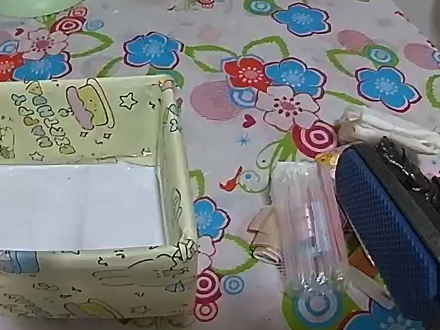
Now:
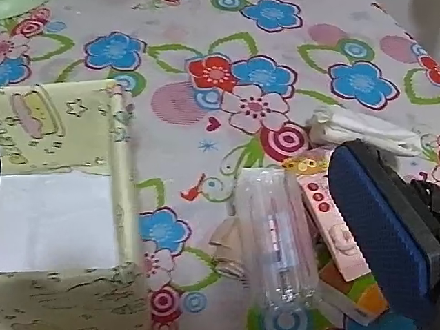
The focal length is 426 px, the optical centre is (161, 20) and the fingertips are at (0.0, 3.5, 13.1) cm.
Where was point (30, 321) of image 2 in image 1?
[84, 300]
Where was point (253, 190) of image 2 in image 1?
[290, 181]
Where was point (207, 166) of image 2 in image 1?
[244, 159]
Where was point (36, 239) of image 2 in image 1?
[84, 224]
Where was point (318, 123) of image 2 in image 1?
[349, 121]
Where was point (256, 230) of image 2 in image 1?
[293, 218]
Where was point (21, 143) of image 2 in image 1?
[72, 134]
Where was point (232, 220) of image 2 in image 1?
[269, 209]
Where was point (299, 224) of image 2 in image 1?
[332, 213]
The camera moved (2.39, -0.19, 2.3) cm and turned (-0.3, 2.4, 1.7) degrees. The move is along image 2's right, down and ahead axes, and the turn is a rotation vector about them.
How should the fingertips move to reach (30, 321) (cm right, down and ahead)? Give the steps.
Match in image 1: (84, 300)
Lens distortion: too large to triangulate
Estimated depth ≈ 18.8 cm
Right of the camera ≈ -7.4 cm
Down from the camera ≈ 17.0 cm
From the fingertips = (right, down, depth) - fingertips = (-7.4, 17.0, 18.8) - (0.0, 3.5, 13.1) = (-7.4, 13.5, 5.7) cm
Between the fingers? no
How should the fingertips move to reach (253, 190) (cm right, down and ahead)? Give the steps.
Match in image 1: (290, 181)
Lens distortion: too large to triangulate
Estimated depth ≈ 28.2 cm
Right of the camera ≈ 6.6 cm
Down from the camera ≈ 12.2 cm
From the fingertips = (right, down, depth) - fingertips = (6.6, 12.2, 28.2) - (0.0, 3.5, 13.1) = (6.6, 8.7, 15.1) cm
Between the fingers? no
